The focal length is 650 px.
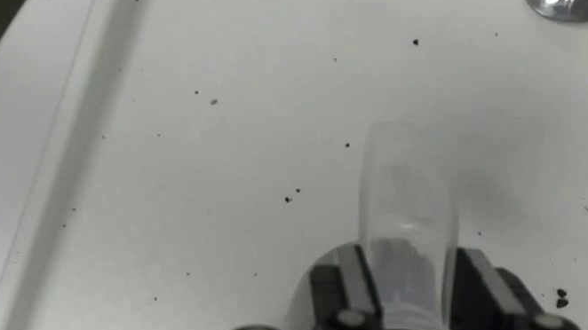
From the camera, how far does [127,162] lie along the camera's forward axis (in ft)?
1.274

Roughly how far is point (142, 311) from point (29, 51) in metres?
0.170

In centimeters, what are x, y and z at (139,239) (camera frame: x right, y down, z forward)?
(-9.3, 4.5, 38.8)

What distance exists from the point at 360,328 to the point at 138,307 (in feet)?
0.954

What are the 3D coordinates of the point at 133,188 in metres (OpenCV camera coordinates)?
(-0.096, 0.014, 0.388)

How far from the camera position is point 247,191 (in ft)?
1.261

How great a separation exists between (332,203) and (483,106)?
10.2cm

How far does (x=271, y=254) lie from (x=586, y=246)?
182 millimetres

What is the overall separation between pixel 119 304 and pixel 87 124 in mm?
110

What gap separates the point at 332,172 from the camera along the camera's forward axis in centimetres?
38.1

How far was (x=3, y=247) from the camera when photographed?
396 mm

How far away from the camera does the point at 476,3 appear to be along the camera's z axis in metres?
0.376

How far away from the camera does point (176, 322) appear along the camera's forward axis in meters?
0.388

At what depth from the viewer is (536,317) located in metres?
0.130

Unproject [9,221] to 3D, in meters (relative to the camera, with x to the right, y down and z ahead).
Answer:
(-0.174, 0.035, 0.396)

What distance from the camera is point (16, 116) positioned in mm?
396

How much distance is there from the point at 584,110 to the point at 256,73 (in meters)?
0.187

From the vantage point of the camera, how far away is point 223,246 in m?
0.386
